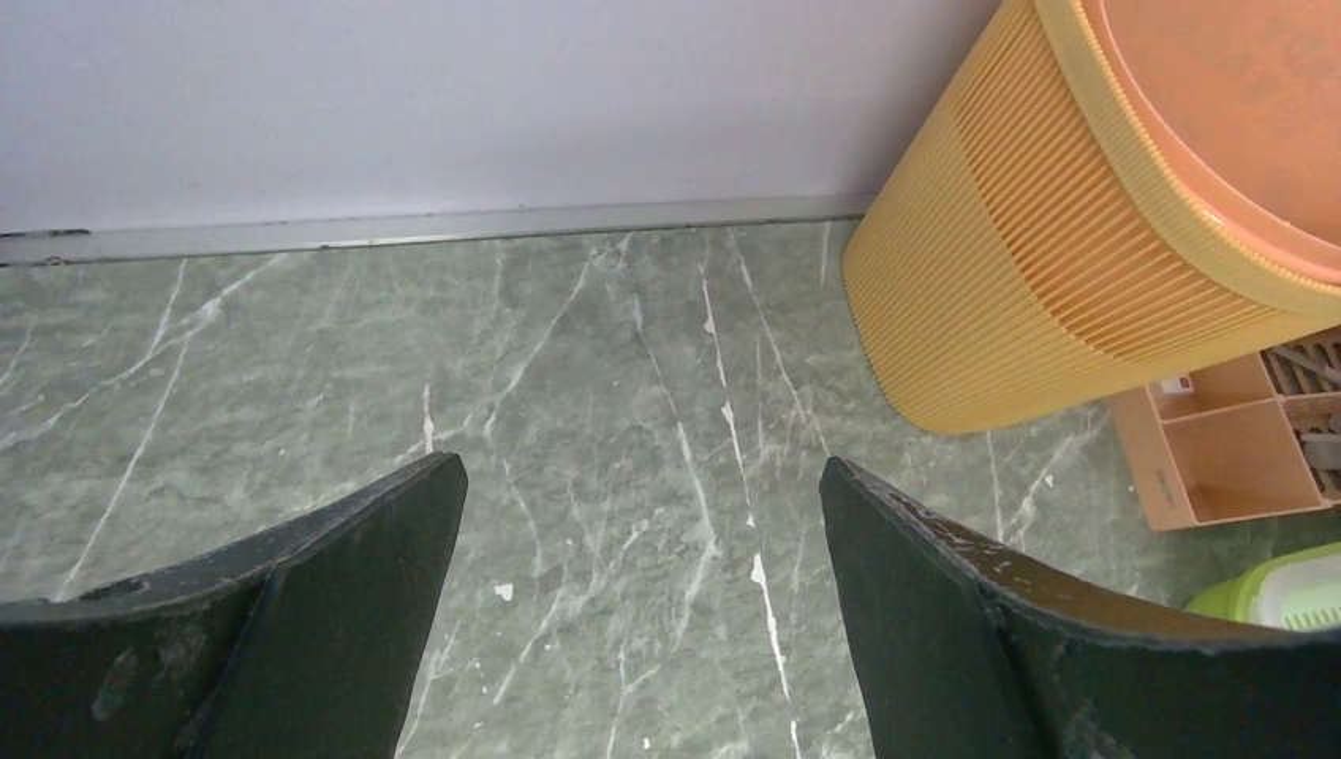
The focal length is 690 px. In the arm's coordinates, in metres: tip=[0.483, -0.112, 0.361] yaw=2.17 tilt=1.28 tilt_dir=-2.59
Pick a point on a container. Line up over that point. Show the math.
Container: pixel (1096, 244)
Going straight down, the gripper lands at: (573, 596)
Gap right in the picture ≈ 0.227 m
Gap up in the picture ≈ 0.146 m
Picture right, in the arm's axes = (cos(yaw), sin(yaw)) = (cos(2.17), sin(2.17)) = (-0.564, 0.826)
Picture up, in the arm's axes = (-sin(yaw), cos(yaw)) = (-0.826, -0.564)
Move = gap right · picture right + gap up · picture up = 0.227 · (-0.564, 0.826) + 0.146 · (-0.826, -0.564) = (-0.249, 0.105) m
New position = tip + move = (0.483, -0.112) + (-0.249, 0.105) = (0.234, -0.007) m
Distance to move = √((-0.249)² + 0.105²) = 0.270 m
Lined up before moving (within 0.02 m)? 0.270 ≥ 0.02, so no
